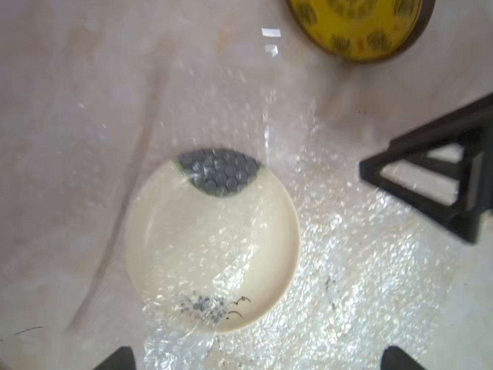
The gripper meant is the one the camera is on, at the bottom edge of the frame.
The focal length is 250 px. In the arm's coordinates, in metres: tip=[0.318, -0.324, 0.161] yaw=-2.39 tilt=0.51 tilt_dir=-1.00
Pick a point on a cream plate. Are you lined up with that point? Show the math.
Cream plate: pixel (213, 245)
Going straight down, the gripper lands at: (241, 281)
Offset right in the image: about -0.027 m
Offset up in the image: about 0.032 m
Image right, in the arm's axes = (cos(yaw), sin(yaw)) = (cos(-2.39), sin(-2.39)) = (-0.731, -0.683)
Image up, in the arm's axes = (-sin(yaw), cos(yaw)) = (0.683, -0.731)
Move = offset right * image right + offset up * image up = -0.027 * (-0.731, -0.683) + 0.032 * (0.683, -0.731) = (0.042, -0.005) m
Target = tip + move = (0.318, -0.324) + (0.042, -0.005) = (0.360, -0.329) m
Length of the move = sqrt(0.042^2 + (-0.005)^2) = 0.042 m
Lined up (within 0.02 m)? 0.042 >= 0.02, so no
